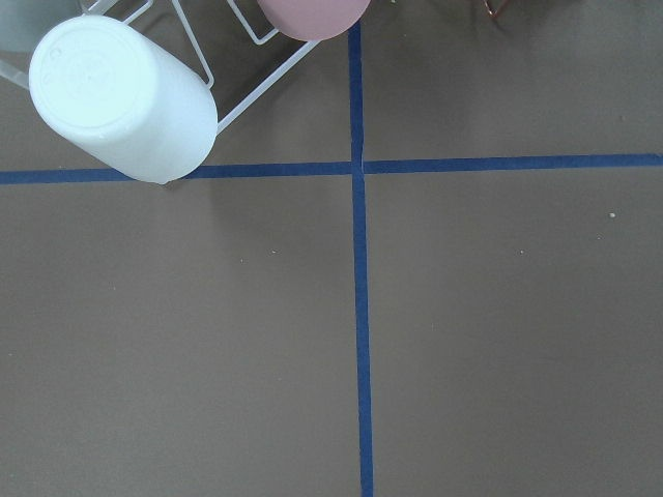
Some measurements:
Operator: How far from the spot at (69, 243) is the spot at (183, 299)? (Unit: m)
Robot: 0.097 m
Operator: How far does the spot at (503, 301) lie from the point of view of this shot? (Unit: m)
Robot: 0.374 m
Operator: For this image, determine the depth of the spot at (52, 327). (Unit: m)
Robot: 0.371 m
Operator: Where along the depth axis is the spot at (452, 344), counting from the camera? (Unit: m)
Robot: 0.374 m
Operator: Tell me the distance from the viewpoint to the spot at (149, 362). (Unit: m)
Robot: 0.372 m
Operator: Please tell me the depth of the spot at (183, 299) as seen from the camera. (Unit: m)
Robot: 0.371 m
